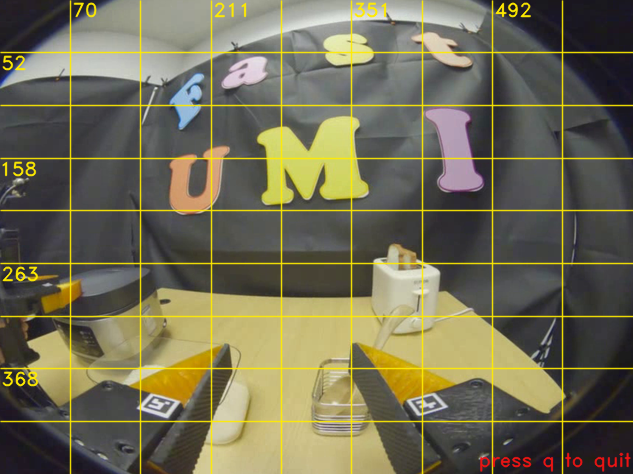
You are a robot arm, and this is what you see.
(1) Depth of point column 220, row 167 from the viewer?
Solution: 89.0 cm
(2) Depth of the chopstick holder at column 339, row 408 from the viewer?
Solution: 21.0 cm
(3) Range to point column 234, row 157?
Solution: 86.8 cm
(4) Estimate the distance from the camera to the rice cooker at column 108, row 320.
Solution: 27.4 cm
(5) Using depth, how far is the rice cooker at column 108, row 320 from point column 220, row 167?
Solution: 78.1 cm
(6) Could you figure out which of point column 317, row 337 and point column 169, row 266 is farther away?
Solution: point column 169, row 266
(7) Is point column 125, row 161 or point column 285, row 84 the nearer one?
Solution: point column 285, row 84
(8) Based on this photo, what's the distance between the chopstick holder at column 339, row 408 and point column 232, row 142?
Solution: 100.6 cm
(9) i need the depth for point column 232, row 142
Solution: 87.7 cm
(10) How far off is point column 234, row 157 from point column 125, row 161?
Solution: 74.0 cm
